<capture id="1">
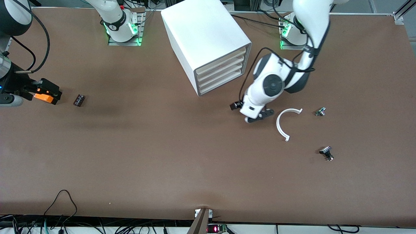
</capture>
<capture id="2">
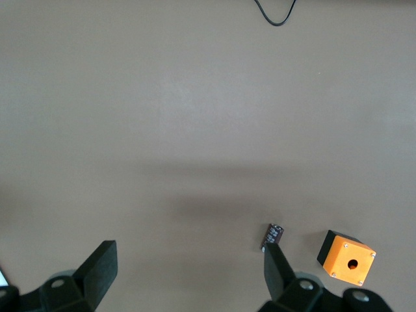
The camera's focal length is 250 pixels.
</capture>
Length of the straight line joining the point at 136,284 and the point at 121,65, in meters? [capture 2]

0.482

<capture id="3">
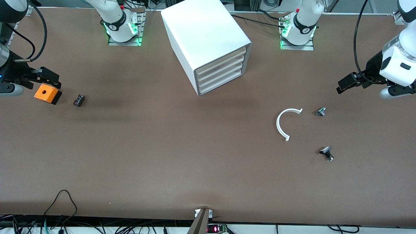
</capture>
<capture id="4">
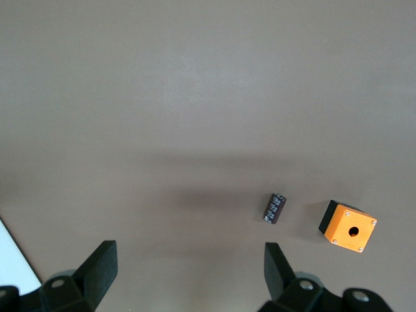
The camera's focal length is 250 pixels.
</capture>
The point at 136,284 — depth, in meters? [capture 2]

0.568

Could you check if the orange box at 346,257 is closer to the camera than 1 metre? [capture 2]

Yep

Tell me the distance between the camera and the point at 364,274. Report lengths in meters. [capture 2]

0.504

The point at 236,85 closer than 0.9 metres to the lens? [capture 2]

Yep

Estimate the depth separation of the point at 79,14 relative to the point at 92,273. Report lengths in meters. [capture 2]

0.386

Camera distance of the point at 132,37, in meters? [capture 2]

0.509

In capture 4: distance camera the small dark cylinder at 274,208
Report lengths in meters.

0.539

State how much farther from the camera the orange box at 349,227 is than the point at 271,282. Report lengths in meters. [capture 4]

0.382

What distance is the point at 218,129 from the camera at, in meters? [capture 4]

0.539

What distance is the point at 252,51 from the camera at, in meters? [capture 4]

0.512

